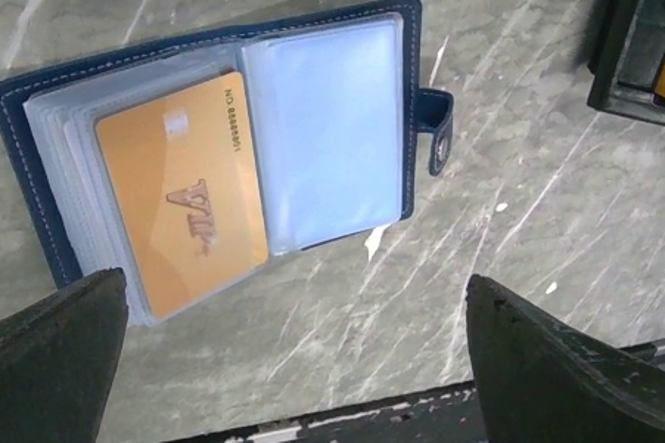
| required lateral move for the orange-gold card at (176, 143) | left |
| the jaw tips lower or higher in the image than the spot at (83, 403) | higher |
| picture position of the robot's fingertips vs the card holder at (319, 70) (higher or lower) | lower |
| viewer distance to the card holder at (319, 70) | 24.1 centimeters |
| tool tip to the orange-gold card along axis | 7.3 centimeters |
